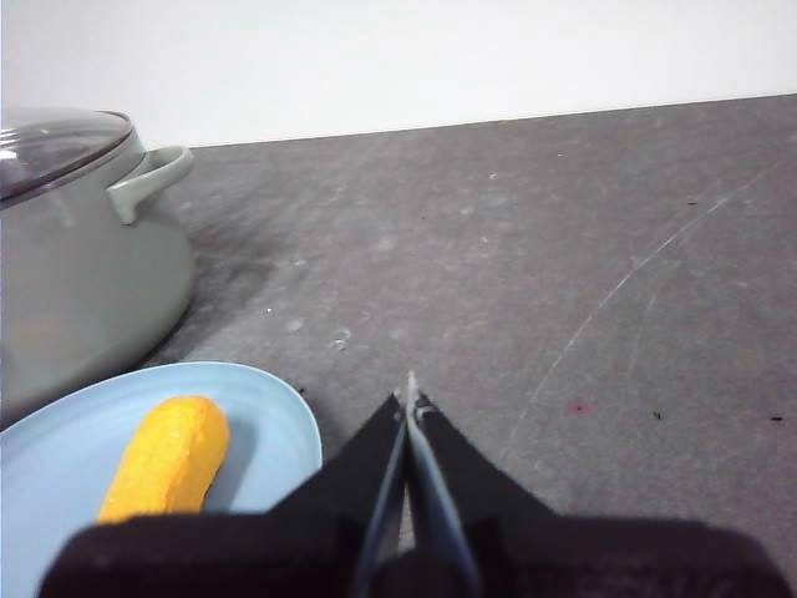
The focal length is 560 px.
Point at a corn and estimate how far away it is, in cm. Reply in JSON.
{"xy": [172, 457], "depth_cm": 25.2}
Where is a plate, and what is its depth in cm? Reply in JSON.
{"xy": [62, 451], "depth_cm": 31.0}
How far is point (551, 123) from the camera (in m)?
0.708
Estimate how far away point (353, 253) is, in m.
0.485
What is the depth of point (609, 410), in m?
0.290
